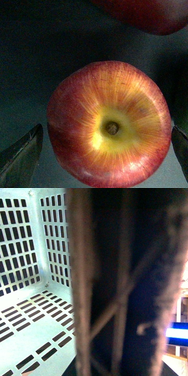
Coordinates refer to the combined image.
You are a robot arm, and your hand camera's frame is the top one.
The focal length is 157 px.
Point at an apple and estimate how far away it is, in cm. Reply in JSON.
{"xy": [86, 97], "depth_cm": 7.7}
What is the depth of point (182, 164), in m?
0.088
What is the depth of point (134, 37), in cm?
13.8
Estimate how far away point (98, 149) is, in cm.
8.0
